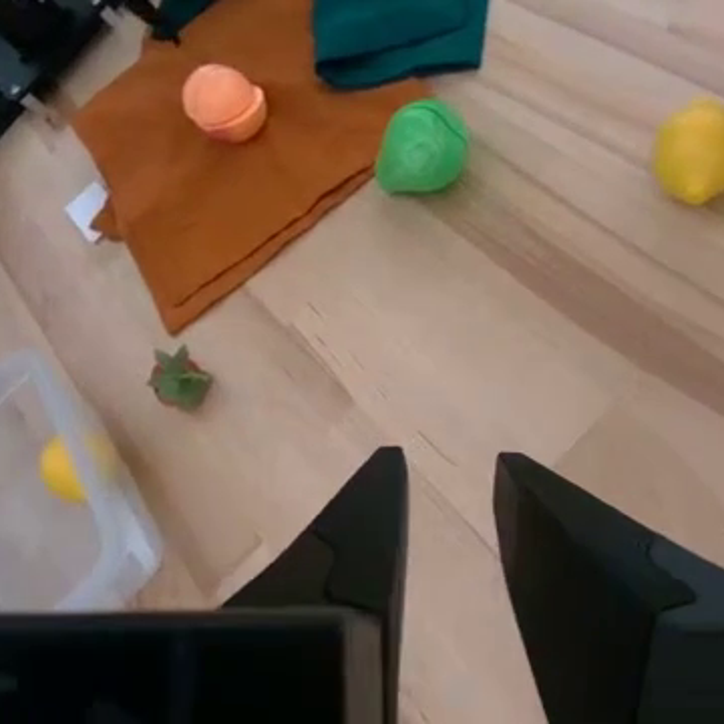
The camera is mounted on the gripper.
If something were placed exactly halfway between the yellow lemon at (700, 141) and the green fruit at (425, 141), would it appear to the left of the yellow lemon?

Yes.

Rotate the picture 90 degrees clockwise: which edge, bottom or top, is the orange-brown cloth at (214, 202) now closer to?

Top.

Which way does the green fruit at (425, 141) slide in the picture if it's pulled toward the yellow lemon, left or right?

Right.

